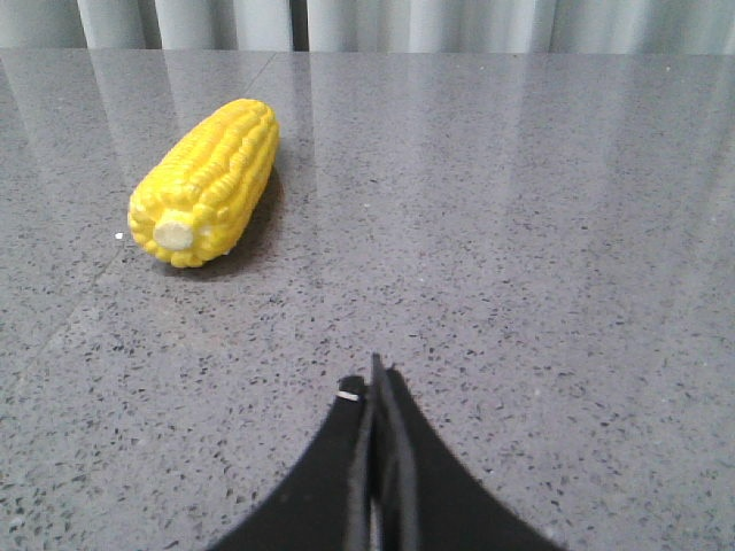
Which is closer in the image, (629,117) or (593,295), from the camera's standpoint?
(593,295)

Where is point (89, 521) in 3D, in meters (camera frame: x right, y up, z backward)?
(-0.077, -0.072, -0.159)

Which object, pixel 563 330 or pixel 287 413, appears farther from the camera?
pixel 563 330

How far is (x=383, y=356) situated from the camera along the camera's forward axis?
21.7 centimetres

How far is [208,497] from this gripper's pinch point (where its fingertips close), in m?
0.078

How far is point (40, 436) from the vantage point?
18.5cm

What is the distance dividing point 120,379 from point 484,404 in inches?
5.13

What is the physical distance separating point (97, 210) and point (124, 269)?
0.071m

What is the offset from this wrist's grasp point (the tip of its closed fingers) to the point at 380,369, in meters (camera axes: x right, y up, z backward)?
(0.003, -0.005, -0.080)

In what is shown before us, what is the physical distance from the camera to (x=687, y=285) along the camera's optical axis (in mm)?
256

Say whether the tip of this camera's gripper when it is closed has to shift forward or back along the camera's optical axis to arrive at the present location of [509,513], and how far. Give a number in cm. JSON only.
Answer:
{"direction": "back", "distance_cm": 4.9}

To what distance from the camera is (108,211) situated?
1.044ft

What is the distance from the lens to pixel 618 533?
0.156 metres

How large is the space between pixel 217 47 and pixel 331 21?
14.5 cm

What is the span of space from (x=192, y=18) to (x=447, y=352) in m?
0.596

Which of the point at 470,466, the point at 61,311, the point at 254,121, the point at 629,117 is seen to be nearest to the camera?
the point at 470,466

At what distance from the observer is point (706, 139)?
16.18 inches

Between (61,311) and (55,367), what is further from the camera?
(61,311)

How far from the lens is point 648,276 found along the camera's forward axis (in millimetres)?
263

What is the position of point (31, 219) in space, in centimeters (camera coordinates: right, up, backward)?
(-18.1, 2.3, -31.0)

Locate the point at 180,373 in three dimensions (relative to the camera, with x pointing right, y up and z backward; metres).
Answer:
(-0.067, -0.041, -0.209)

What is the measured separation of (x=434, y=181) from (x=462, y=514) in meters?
0.298

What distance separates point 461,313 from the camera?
23.8cm

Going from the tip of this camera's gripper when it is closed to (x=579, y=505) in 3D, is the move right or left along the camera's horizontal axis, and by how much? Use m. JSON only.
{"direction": "right", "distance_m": 0.059}

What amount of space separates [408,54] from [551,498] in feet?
1.864

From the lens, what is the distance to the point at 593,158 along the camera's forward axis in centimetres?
38.2

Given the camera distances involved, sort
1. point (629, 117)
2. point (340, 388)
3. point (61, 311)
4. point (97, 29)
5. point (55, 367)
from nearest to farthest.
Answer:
1. point (340, 388)
2. point (55, 367)
3. point (61, 311)
4. point (629, 117)
5. point (97, 29)
